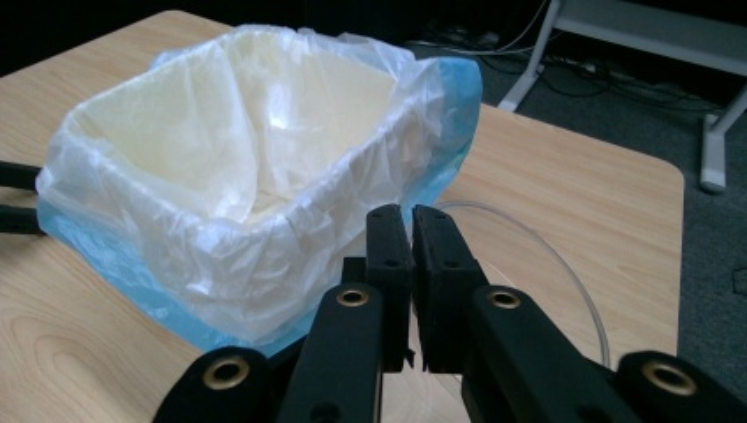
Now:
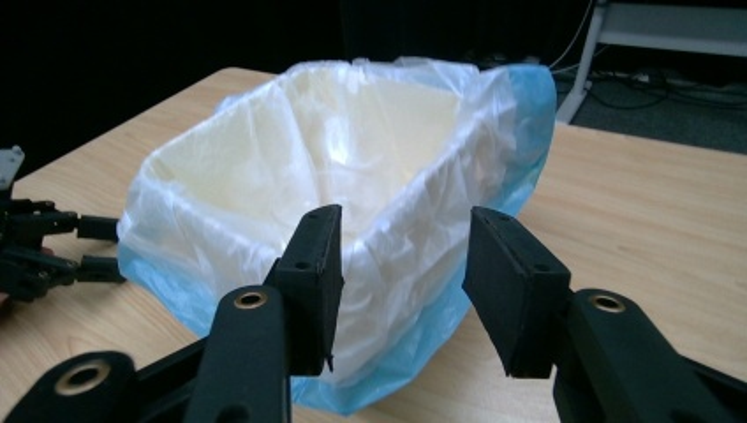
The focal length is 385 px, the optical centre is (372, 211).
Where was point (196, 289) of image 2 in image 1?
[122, 249]
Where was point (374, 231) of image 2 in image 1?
[296, 206]
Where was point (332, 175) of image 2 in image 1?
[271, 142]
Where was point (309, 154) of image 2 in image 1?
[249, 119]
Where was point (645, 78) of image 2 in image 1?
[592, 68]
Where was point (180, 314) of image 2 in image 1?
[105, 272]
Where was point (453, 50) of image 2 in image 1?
[416, 16]
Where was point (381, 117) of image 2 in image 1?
[322, 89]
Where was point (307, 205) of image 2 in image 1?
[245, 170]
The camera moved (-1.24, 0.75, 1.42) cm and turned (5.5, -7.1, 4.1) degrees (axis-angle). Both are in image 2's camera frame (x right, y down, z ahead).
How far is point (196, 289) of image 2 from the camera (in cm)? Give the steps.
In image 1: (122, 249)
Lens distortion: small
Without the rotation = (122, 249) rotated by (-5.5, 7.1, -4.1) degrees = (186, 298)
Disparity in x = 186 - 196 = -10 px
Pixels from centre = 186 - 372 = -186 px
Depth = (focal length × move right - pixels from centre × move ahead) / disparity = (385 × (-1.24) - (-186) × 1.42) / (-10) = (-477.4 - (-264.12)) / (-10) = -213.28 / (-10) = 21.3 cm
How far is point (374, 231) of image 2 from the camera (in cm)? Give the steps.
In image 1: (296, 206)
Lens distortion: small
Without the rotation = (296, 206) rotated by (-5.5, 7.1, -4.1) degrees = (346, 247)
Disparity in x = 346 - 374 = -28 px
Pixels from centre = 346 - 372 = -26 px
Depth = (focal length × move right - pixels from centre × move ahead) / disparity = (385 × (-1.24) - (-26) × 1.42) / (-28) = (-477.4 - (-36.92)) / (-28) = -440.48 / (-28) = 15.7 cm
